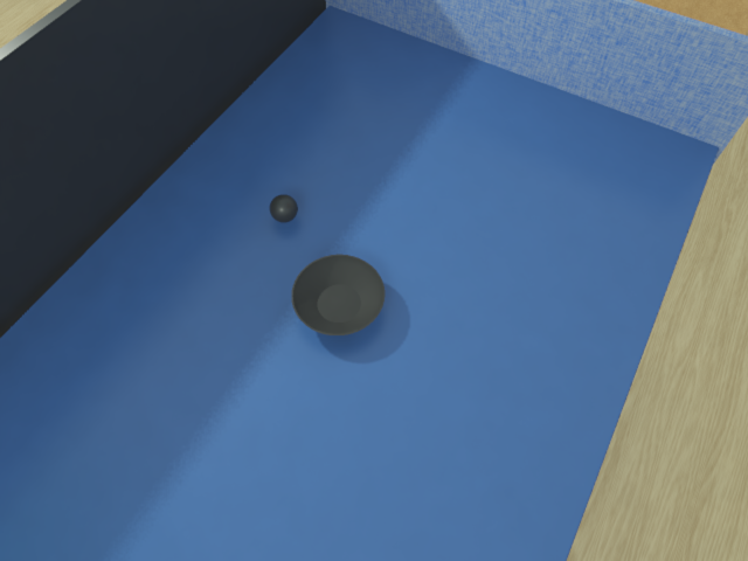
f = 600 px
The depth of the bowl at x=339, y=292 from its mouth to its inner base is 37 mm.
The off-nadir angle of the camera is 31 deg.
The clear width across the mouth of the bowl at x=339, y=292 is 164 mm.
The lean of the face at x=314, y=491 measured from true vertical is 90 deg.
